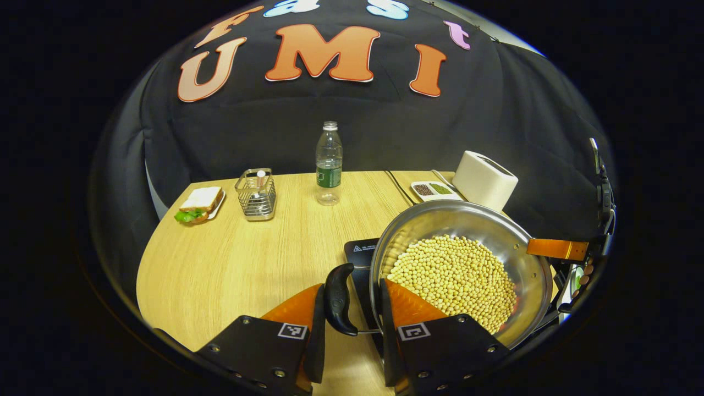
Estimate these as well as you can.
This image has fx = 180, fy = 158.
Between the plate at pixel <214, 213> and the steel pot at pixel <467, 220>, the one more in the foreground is the steel pot.
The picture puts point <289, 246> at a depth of 0.323 metres.
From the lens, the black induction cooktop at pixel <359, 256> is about 0.256 metres away.
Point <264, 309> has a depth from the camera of 0.197 metres.
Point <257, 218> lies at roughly 0.365 metres from the camera.
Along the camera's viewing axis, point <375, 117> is 0.577 metres out.
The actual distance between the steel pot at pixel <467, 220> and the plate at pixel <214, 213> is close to 0.557 metres.
